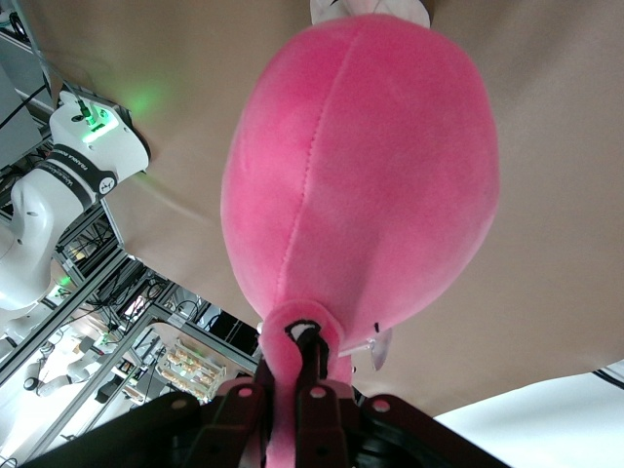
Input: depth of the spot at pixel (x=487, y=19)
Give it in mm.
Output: Approximately 347 millimeters.
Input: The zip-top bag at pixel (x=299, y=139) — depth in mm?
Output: Not in this picture.
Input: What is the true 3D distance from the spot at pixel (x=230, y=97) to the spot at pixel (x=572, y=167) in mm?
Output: Approximately 467 millimeters.
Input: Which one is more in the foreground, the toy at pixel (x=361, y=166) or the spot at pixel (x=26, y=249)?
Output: The toy at pixel (x=361, y=166).
